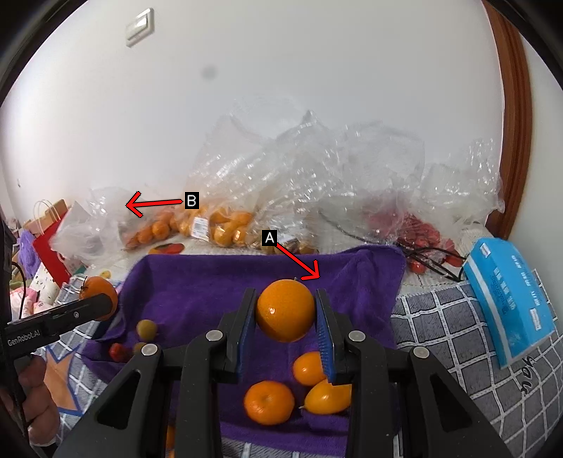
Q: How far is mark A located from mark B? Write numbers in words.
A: Thirty-six centimetres.
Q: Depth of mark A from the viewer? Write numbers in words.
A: Twenty-six centimetres.
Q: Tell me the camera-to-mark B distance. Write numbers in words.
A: Thirty-three centimetres.
